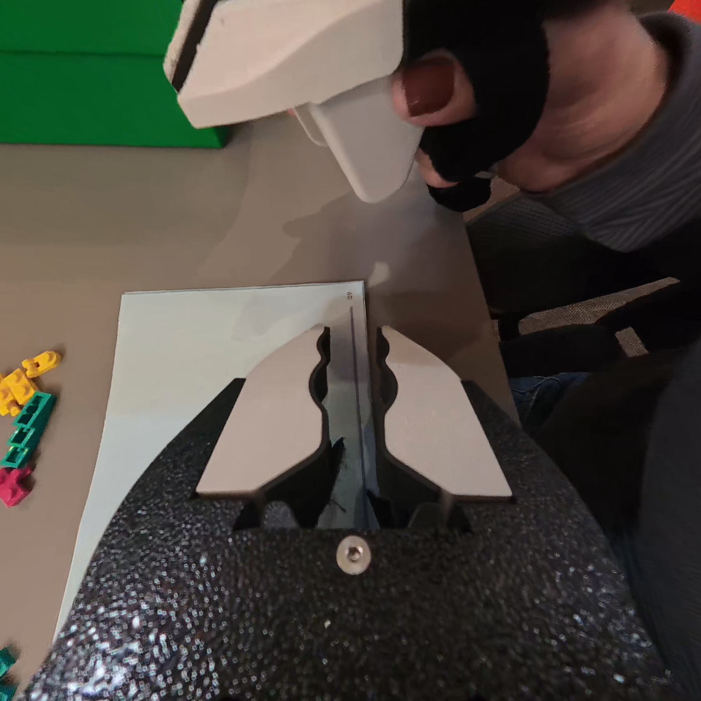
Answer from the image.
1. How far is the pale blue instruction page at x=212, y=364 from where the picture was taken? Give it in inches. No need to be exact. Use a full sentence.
The pale blue instruction page at x=212, y=364 has a depth from the camera of 6 in.
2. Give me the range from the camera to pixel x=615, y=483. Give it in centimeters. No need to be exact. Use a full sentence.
The distance between the lens and pixel x=615, y=483 is 15 cm.
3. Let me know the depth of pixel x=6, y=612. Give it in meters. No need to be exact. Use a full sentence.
Measured from the camera, pixel x=6, y=612 is 0.12 m away.
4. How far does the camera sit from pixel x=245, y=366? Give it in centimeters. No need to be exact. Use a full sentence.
Pixel x=245, y=366 lies at roughly 15 cm from the camera.
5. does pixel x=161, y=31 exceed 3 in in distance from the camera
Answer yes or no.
Yes.
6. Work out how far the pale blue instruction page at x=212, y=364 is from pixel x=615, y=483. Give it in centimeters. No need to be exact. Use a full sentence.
The actual distance between the pale blue instruction page at x=212, y=364 and pixel x=615, y=483 is close to 22 cm.
